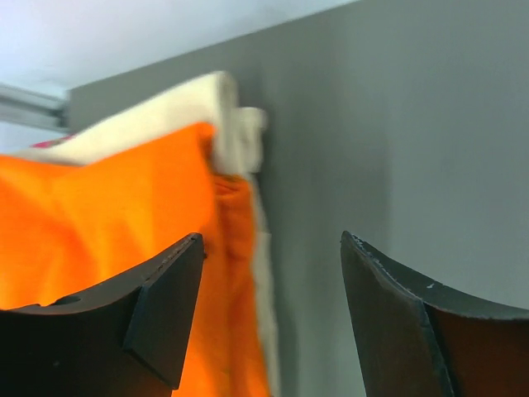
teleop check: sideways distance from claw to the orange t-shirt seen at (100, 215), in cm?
left: 10 centimeters
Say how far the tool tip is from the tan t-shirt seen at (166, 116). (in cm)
9 centimeters
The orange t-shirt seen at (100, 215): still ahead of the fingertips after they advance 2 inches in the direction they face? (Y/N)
N
